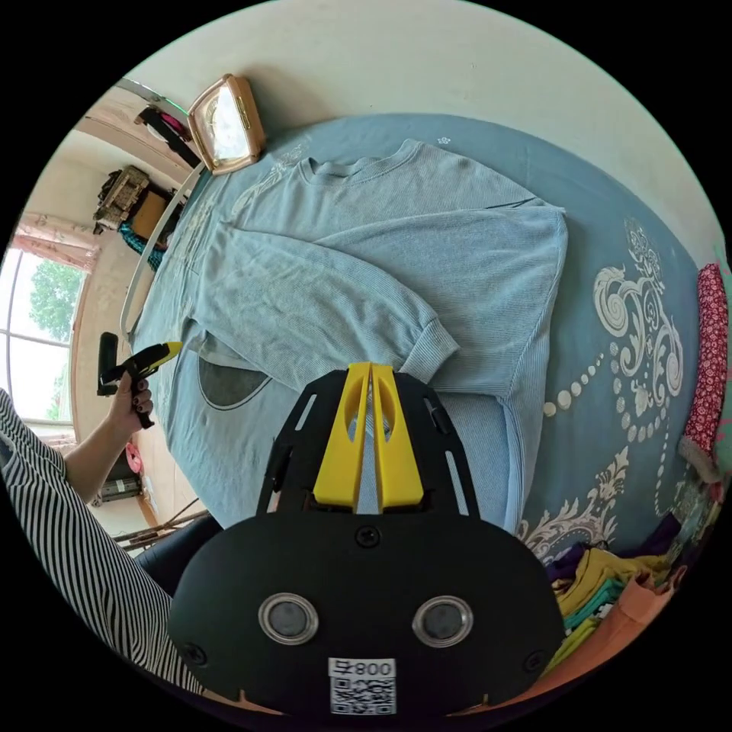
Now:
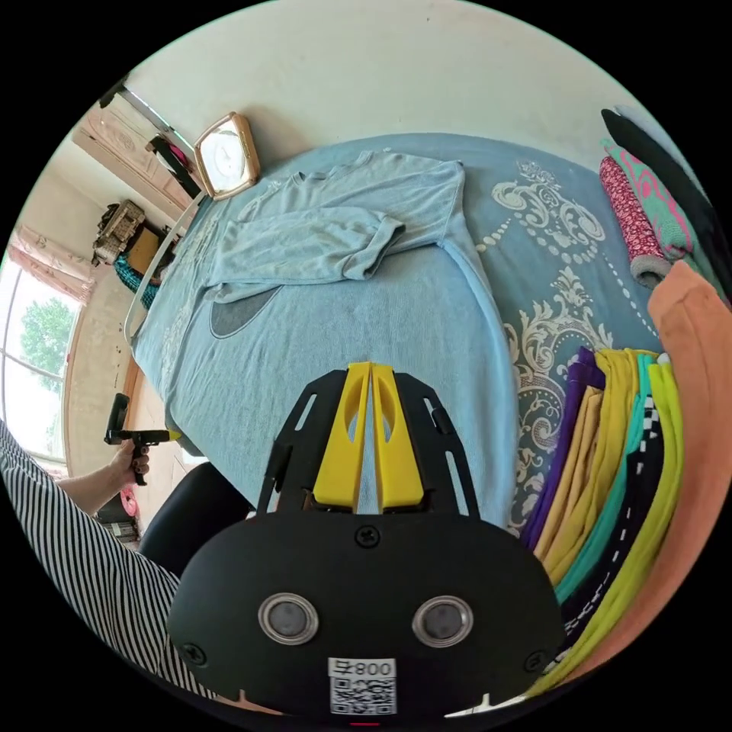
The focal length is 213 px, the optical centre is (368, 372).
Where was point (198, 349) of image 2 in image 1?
[190, 401]
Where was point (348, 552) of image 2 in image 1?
on the gripper
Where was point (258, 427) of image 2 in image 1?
hidden
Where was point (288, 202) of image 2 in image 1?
[289, 210]
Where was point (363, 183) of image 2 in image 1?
[402, 202]
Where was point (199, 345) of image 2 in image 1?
[190, 397]
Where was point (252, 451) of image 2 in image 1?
hidden
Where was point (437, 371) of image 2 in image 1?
hidden
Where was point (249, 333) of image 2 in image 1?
[240, 423]
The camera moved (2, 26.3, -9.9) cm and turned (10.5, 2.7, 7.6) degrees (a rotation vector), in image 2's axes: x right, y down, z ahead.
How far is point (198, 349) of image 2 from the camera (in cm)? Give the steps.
In image 1: (190, 401)
Lens distortion: too large to triangulate
Depth ≈ 46.0 cm
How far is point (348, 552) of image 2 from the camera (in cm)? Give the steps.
In image 1: it moves with the camera, so can't triangulate
Depth ≈ 4.2 cm
